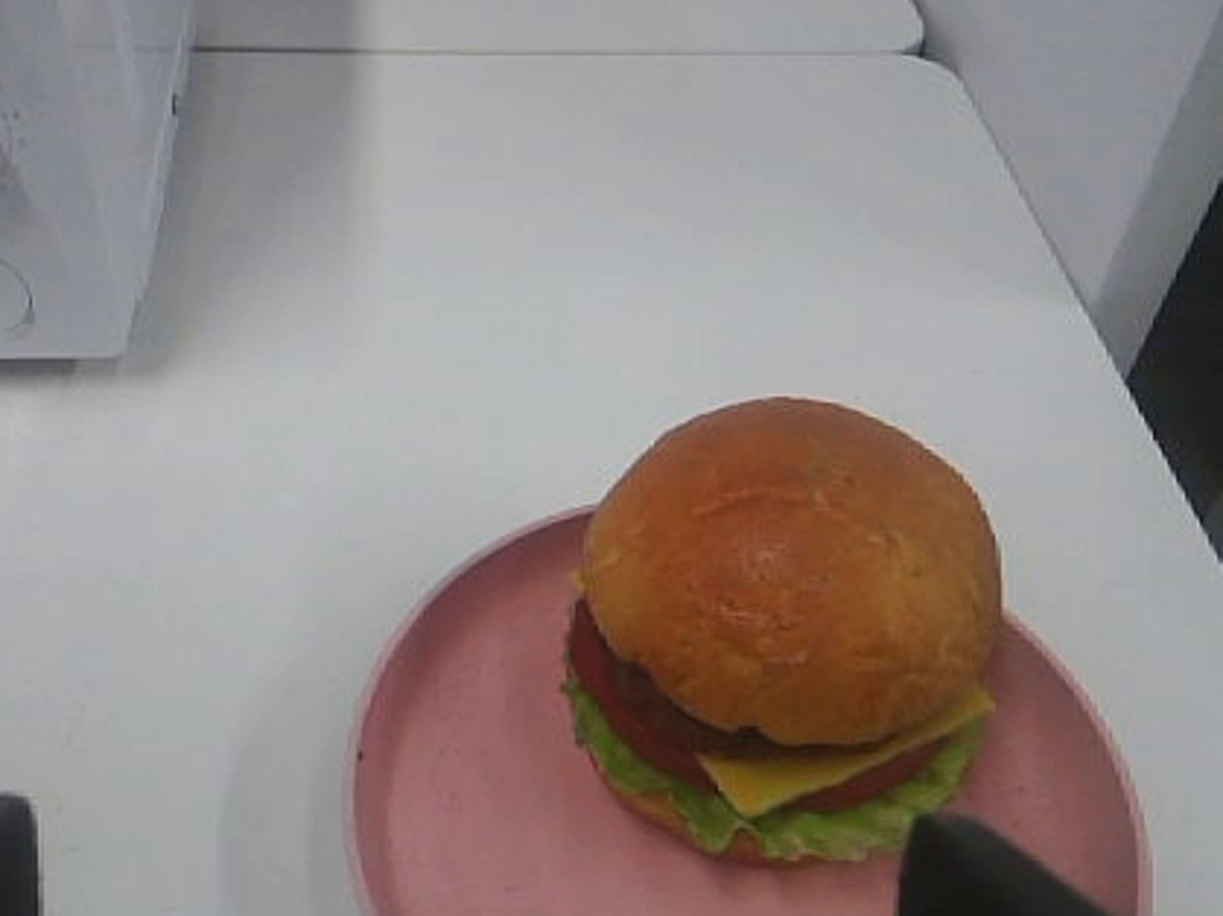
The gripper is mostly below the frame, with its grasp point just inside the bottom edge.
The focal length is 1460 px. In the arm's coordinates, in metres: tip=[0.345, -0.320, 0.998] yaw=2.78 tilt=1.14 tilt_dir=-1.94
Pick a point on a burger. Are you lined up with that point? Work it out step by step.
Burger: at (783, 625)
Going straight down, the gripper lands: below the image
Offset right in the image ≈ 0.078 m
Offset up in the image ≈ 0.158 m
Image right, in the arm's axes = (cos(yaw), sin(yaw)) = (cos(2.78), sin(2.78)) = (-0.935, 0.354)
Image up, in the arm's axes = (-sin(yaw), cos(yaw)) = (-0.354, -0.935)
Move = offset right × image right + offset up × image up = 0.078 × (-0.935, 0.354) + 0.158 × (-0.354, -0.935) = (-0.129, -0.120) m
Goal = tip + move = (0.345, -0.320) + (-0.129, -0.120) = (0.216, -0.440) m
Length of the move = √((-0.129)² + (-0.120)²) = 0.176 m
Lined up (within 0.02 m)? 0.176 ≥ 0.02, so no
